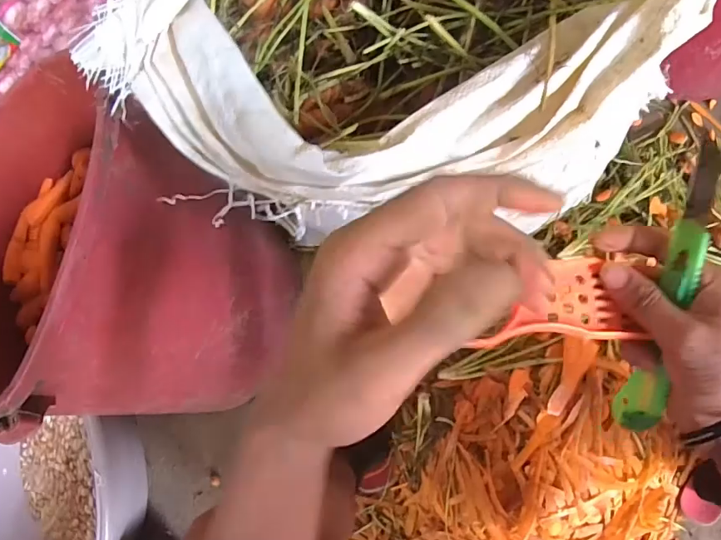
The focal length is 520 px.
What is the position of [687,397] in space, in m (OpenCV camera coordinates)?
(0.166, 0.062, 0.217)

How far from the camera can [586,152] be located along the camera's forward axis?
0.431 meters

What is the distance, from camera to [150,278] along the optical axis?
0.511 m

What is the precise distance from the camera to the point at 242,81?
13.81 inches

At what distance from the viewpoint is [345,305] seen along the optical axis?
184 mm

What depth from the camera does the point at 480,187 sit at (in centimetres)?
17.8

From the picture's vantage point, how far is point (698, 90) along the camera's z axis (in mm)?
754

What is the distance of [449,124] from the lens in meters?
0.315

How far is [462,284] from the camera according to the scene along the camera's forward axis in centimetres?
16.2

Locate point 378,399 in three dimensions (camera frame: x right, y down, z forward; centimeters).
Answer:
(0.6, 4.4, 17.3)

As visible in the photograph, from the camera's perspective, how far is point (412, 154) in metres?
0.317
